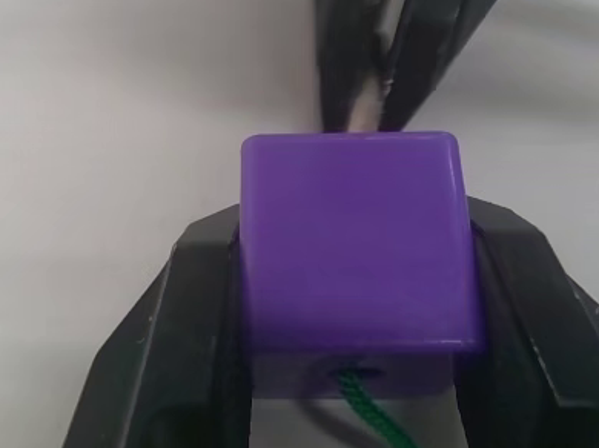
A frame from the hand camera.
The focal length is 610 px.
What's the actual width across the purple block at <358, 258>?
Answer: 0.029 metres
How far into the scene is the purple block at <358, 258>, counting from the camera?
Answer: 0.073 metres
